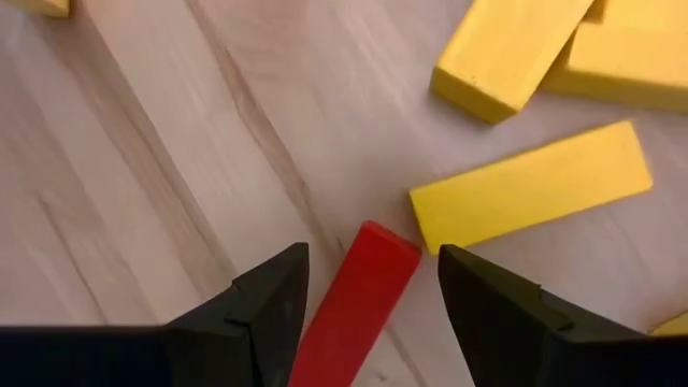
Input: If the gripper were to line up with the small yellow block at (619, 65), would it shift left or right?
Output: right
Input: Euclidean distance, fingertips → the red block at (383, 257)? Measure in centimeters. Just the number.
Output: 1.9
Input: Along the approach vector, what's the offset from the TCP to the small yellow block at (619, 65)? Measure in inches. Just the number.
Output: 0.5
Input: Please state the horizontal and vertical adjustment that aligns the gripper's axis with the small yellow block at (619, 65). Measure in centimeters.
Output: 7.1 to the right, then 5.6 up
